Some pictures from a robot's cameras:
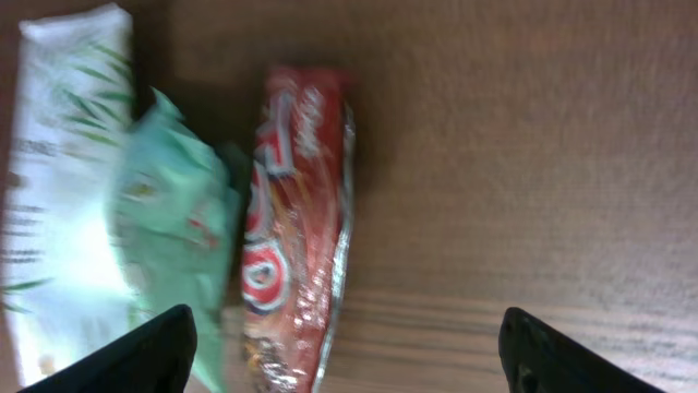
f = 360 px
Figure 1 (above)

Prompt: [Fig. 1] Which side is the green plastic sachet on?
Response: Left

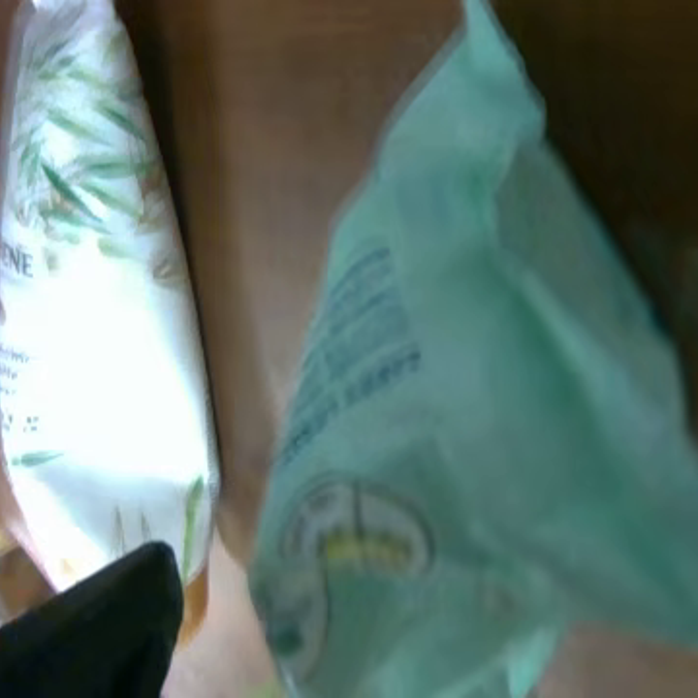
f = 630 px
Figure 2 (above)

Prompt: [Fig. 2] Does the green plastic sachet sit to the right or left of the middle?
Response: Right

